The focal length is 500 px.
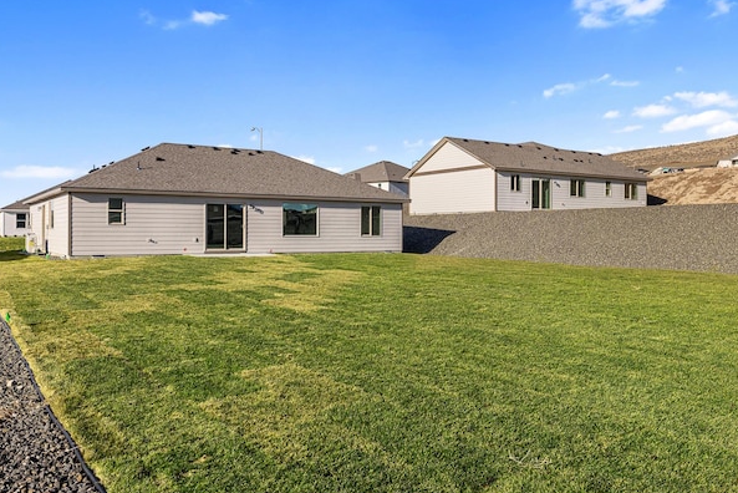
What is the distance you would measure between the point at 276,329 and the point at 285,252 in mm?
14080

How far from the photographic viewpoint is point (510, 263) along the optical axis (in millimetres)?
17525

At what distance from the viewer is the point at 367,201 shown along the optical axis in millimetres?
21990

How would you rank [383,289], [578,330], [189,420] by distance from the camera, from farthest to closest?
1. [383,289]
2. [578,330]
3. [189,420]

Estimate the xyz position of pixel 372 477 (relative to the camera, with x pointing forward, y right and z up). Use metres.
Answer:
(2.79, 0.02, -1.29)

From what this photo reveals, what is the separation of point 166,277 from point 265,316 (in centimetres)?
614

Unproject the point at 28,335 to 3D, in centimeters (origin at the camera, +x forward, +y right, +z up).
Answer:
(638, -440, -115)

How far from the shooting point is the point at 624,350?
18.2ft

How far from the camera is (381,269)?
1480 cm

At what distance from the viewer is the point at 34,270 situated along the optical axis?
1449 centimetres

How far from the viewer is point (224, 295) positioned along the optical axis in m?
9.59

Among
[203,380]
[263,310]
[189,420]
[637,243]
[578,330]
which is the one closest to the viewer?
[189,420]

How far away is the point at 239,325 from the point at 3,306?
4964 millimetres

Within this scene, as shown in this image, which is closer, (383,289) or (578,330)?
(578,330)

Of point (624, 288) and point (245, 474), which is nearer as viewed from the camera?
point (245, 474)

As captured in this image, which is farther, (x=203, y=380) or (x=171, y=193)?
(x=171, y=193)

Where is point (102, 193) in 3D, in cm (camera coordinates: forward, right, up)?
(1748, -945, 188)

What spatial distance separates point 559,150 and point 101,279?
32375 millimetres

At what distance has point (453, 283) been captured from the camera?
11374 mm

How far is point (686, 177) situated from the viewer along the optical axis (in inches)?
1619

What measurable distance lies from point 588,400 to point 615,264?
575 inches

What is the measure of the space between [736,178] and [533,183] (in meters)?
18.8

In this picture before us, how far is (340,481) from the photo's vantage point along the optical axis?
276cm
